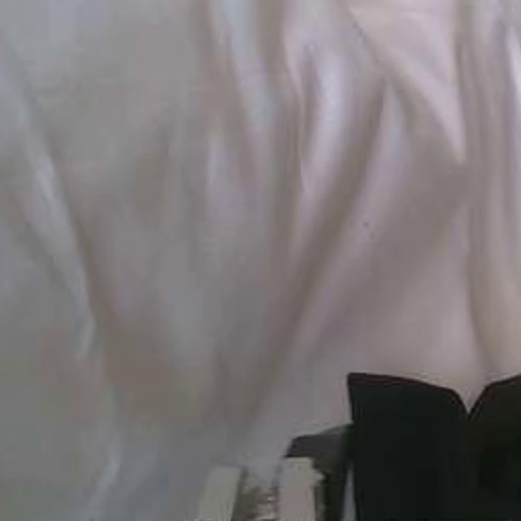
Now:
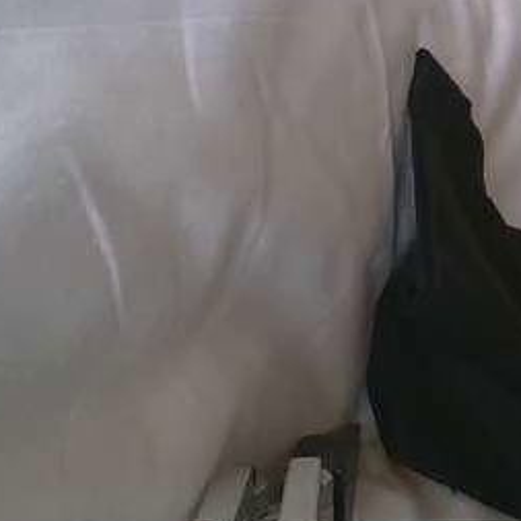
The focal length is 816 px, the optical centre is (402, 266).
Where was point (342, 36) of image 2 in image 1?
out of view
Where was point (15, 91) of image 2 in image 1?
out of view
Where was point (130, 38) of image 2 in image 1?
out of view
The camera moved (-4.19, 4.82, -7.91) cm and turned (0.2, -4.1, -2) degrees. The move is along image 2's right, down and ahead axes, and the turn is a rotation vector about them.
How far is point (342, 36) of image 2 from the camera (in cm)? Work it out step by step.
Match in image 1: out of view, so can't triangulate
Depth by eye: about 20.5 cm
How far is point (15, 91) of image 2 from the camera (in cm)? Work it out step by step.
Match in image 1: out of view, so can't triangulate
Depth by eye: about 11.6 cm
